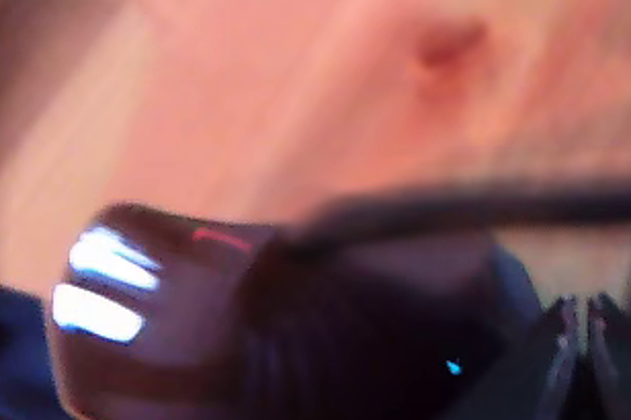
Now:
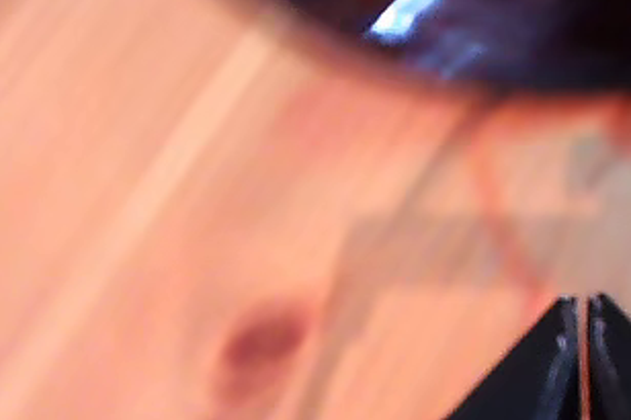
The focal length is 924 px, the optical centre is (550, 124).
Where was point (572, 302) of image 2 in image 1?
on the gripper
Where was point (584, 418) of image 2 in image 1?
on the gripper
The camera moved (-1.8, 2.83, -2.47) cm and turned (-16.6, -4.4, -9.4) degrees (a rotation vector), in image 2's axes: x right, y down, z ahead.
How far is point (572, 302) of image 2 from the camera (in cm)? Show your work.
Match in image 1: it moves with the camera, so can't triangulate
Estimated depth ≈ 13.1 cm
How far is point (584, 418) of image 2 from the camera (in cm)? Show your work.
Match in image 1: it moves with the camera, so can't triangulate
Estimated depth ≈ 12.3 cm
